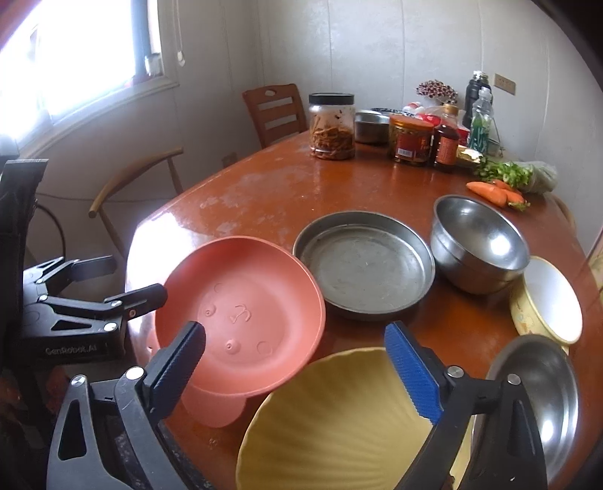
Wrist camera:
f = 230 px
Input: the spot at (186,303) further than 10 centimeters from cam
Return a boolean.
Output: True
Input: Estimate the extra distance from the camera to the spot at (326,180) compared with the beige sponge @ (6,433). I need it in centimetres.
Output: Not found.
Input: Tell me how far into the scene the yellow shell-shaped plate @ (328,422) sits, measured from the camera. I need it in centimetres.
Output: 12.3
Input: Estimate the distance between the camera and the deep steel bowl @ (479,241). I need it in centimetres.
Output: 20.0
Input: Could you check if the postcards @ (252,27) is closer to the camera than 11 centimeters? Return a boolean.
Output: No postcards in this image.
